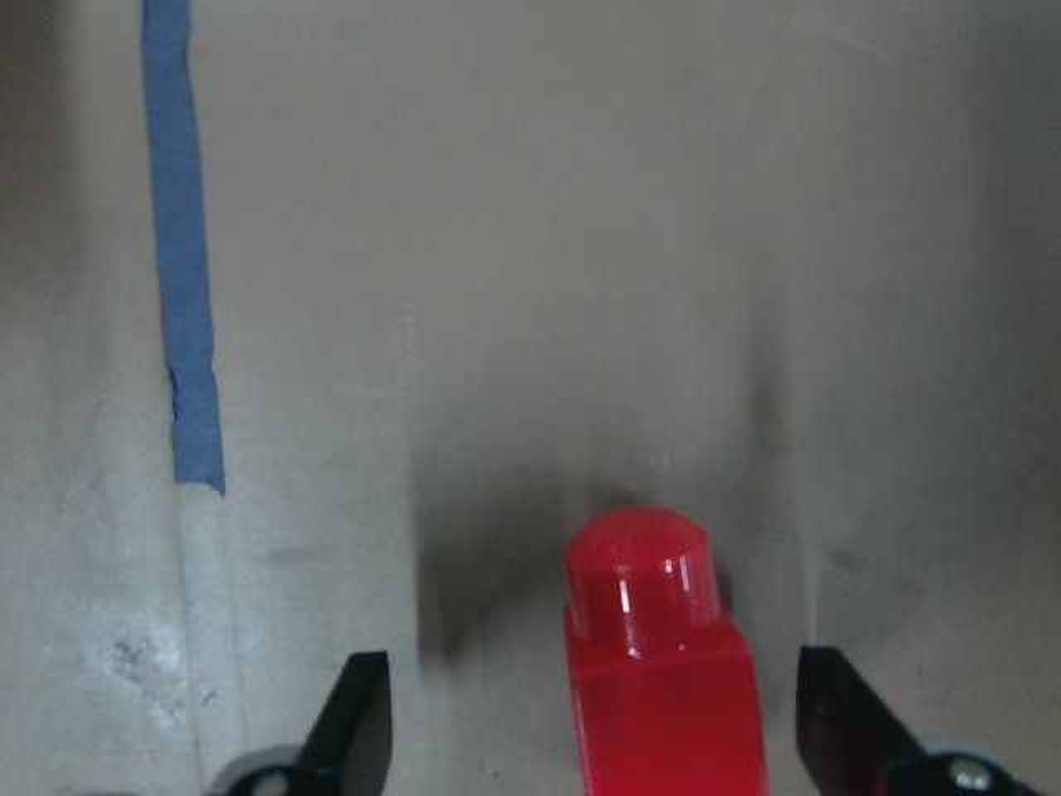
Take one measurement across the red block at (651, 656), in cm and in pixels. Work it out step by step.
Physical span ≈ 3.0 cm
Opposite edges: (569, 665), (747, 646)
Span in pixels = sqrt((747 - 569)^2 + (665 - 646)^2) = 179 px
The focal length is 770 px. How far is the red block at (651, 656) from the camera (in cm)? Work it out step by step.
Distance = focal length * physical span / span in pixels = 770 * 3.0 / 179 = 12.9 cm
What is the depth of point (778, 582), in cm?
16.1
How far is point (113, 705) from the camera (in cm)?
16.4
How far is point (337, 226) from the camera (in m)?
0.154
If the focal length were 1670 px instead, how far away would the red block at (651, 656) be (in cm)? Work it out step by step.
Distance = focal length * physical span / span in pixels = 1670 * 3.0 / 179 = 28.0 cm
